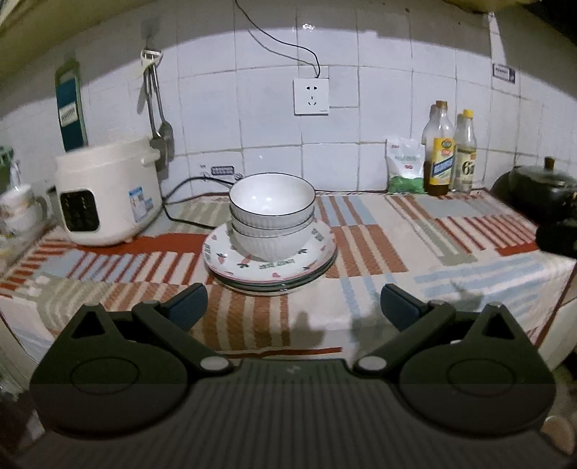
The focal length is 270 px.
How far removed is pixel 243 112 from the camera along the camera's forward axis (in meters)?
0.627

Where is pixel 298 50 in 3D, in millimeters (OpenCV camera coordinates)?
(17, -421, 562)

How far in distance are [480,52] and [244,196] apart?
81.7 centimetres

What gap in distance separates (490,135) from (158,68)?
0.995 metres

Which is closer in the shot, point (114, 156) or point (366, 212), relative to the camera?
point (114, 156)

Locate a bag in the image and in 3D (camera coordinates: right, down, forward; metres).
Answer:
(406, 168), at (0.307, -0.146, 0.665)

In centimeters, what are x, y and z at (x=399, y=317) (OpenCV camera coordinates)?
(5.4, 4.7, 12.2)

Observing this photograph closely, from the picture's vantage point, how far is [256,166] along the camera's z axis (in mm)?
692

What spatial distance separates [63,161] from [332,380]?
1.929ft

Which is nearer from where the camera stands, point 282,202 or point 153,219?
point 282,202

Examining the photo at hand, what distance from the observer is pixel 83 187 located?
1.313 feet

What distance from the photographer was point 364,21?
0.523m

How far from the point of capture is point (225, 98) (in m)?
0.608

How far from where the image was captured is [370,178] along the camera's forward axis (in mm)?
717

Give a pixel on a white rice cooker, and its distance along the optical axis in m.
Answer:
(105,195), 0.425 m

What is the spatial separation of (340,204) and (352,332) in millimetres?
369

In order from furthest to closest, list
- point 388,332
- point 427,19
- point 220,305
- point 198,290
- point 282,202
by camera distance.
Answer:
1. point 427,19
2. point 282,202
3. point 220,305
4. point 388,332
5. point 198,290

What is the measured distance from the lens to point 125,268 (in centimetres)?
42.2

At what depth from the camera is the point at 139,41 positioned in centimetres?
51.0
